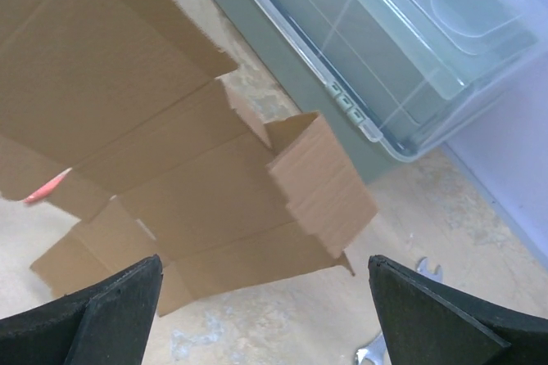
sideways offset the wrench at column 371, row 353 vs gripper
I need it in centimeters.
right by 11.6 cm
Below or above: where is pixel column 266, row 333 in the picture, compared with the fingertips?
below
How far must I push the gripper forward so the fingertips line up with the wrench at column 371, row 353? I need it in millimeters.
54 mm
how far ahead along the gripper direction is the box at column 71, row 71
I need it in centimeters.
11.0 cm
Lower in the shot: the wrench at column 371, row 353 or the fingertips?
the wrench at column 371, row 353
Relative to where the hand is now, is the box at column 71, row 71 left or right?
left
